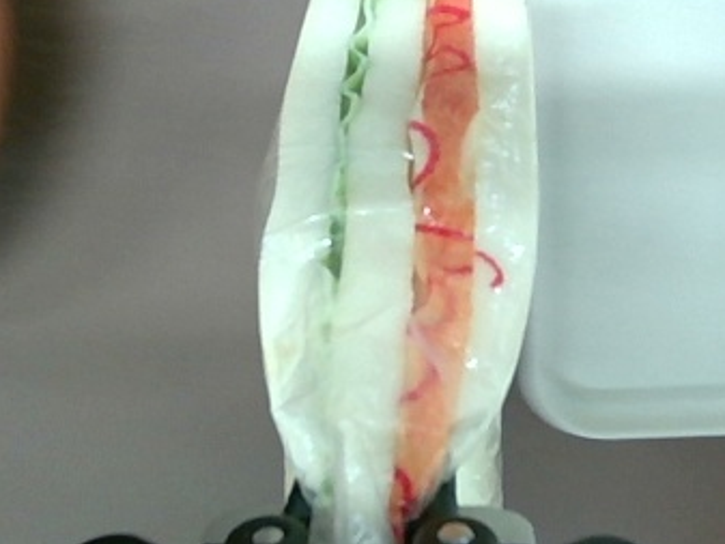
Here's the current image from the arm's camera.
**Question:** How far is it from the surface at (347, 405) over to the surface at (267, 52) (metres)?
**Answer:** ~0.210 metres

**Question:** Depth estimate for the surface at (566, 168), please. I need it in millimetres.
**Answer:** ~321 millimetres

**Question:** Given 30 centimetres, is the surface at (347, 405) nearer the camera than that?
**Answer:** Yes

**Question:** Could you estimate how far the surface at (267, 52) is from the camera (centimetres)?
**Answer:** ~32.0 centimetres

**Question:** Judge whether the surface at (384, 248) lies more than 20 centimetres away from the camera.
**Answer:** No

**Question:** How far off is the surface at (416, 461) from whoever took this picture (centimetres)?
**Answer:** ~13.9 centimetres

